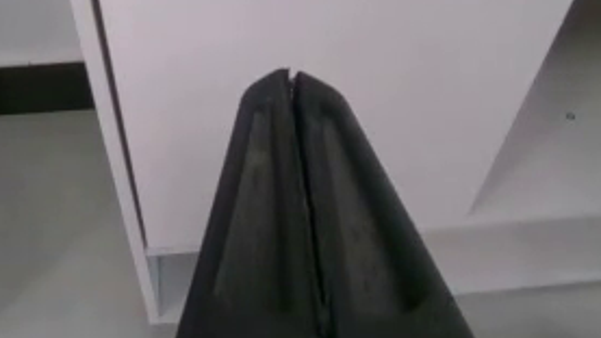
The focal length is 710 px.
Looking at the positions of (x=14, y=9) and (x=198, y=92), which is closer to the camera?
(x=198, y=92)

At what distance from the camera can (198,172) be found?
0.392 metres

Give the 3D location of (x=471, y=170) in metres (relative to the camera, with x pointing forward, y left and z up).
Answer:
(0.436, -0.102, 0.000)

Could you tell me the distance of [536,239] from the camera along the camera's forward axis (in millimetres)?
587

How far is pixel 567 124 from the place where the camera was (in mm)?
525

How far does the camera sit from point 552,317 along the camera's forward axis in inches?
22.91

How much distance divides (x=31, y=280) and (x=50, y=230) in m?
0.045

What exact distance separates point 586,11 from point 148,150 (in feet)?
1.318

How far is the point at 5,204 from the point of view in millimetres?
583

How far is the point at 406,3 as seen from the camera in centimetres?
32.0

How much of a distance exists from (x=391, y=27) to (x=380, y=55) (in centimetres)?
1.8

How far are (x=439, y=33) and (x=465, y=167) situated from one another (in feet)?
0.383

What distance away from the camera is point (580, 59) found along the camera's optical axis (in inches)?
22.07

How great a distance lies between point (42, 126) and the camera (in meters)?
0.624

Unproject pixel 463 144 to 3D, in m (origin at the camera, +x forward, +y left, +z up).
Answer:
(0.414, -0.092, 0.015)

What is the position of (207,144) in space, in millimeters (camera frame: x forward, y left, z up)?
(374, 50, 13)

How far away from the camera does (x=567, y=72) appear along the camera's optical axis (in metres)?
0.553

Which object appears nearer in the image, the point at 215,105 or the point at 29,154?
the point at 215,105

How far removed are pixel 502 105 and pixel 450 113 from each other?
0.092 ft

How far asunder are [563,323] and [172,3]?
1.403 ft
